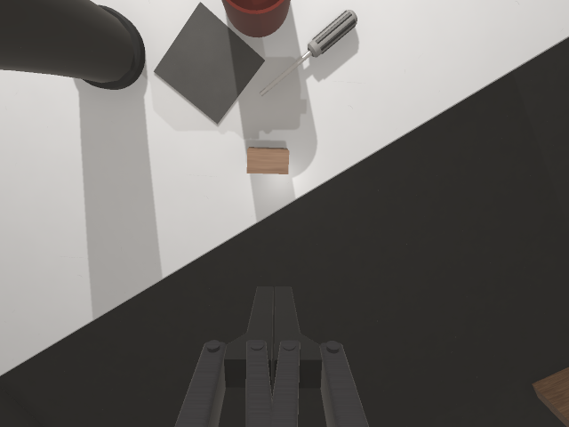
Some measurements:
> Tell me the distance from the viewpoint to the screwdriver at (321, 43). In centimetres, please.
37.9 cm
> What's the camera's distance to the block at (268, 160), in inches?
15.3 in
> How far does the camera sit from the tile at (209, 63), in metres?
0.393 m
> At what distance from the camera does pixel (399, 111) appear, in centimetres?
42.6 cm
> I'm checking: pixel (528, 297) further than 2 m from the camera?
No
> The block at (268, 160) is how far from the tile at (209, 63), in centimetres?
14.3 cm
